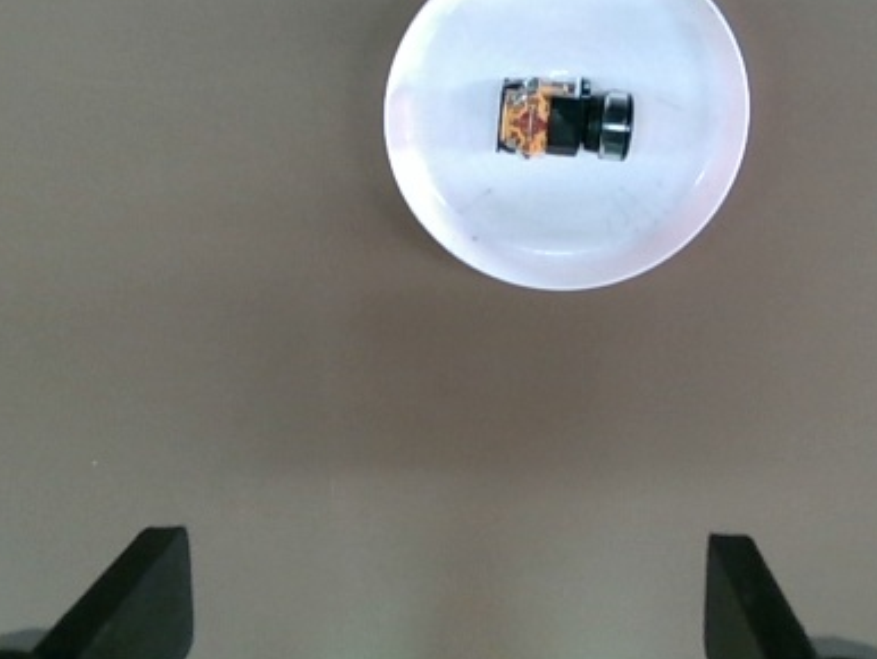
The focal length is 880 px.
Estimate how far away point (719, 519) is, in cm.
56.5
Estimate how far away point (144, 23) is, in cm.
43.7
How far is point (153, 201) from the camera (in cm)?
47.3
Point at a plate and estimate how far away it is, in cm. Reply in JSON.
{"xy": [596, 10], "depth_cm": 43.5}
